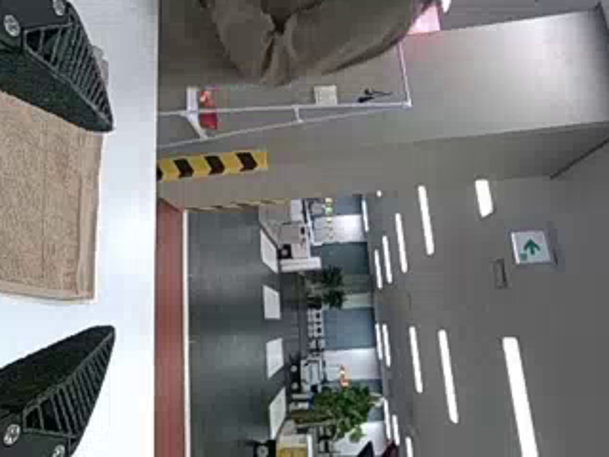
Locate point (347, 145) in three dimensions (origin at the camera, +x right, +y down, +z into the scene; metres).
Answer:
(0.230, -0.454, 2.287)

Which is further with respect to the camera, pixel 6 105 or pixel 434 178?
pixel 434 178

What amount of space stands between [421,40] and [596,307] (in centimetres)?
192.4

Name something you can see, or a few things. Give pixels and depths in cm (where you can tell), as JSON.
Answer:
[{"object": "yellow-and-black striped band", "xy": [217, 164]}, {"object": "green arrow sign", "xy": [531, 248], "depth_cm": 301.1}]

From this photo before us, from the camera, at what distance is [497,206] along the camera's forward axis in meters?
3.969

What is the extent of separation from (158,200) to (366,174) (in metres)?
1.402

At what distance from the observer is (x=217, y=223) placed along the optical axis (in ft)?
14.047

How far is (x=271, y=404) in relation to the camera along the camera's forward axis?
6.439 metres

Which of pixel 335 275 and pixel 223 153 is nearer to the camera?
pixel 223 153

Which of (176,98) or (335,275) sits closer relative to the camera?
(176,98)

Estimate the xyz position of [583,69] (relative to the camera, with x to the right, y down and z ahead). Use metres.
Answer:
(1.473, -0.844, 2.284)

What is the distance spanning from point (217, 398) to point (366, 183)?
7.962 ft

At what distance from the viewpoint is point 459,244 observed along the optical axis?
5191 millimetres

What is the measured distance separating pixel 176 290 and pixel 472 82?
2318mm

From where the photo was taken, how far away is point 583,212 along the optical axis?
2678mm

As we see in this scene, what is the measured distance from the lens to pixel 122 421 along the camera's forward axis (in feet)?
1.802

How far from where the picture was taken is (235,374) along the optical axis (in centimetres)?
448.0

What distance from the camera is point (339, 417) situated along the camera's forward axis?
27.595 feet
